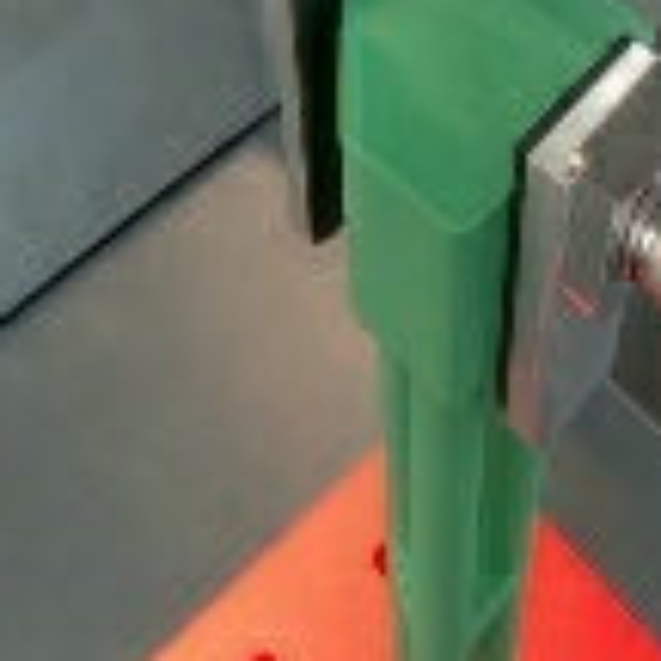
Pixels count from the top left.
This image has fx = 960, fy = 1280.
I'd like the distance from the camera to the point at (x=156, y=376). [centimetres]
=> about 50 cm
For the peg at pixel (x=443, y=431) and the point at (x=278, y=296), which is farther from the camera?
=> the point at (x=278, y=296)
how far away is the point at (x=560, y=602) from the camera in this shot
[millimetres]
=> about 354 mm
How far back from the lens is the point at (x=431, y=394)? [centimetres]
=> about 14 cm
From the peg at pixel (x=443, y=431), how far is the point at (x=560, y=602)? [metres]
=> about 0.23 m
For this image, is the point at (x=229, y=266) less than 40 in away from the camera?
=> yes
